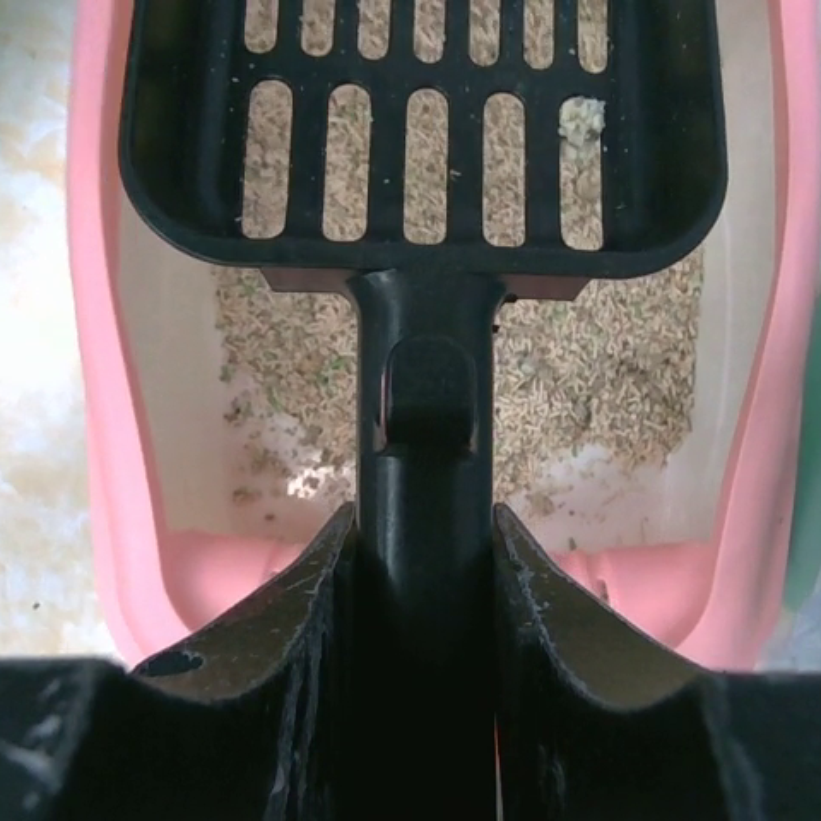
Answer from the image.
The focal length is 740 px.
In a straight line, how far is the black slotted scoop from the fingertips? Roughly is fine. -> Around 5 cm to the black slotted scoop.
